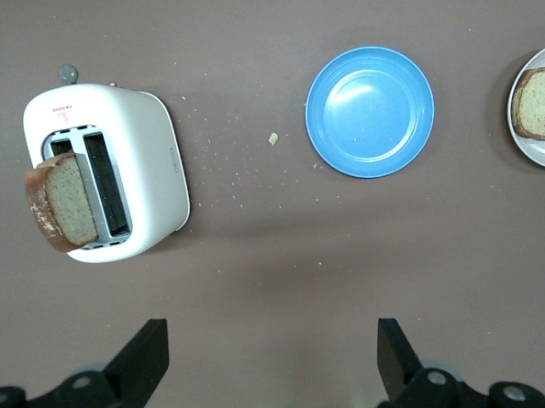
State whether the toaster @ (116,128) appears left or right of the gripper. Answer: Left.
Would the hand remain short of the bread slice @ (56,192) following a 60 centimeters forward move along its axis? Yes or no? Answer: No.
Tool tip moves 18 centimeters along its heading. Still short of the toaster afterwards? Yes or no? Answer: Yes.
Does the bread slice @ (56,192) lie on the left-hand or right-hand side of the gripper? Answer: Left.
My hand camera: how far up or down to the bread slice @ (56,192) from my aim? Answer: Up 4.3 centimeters.
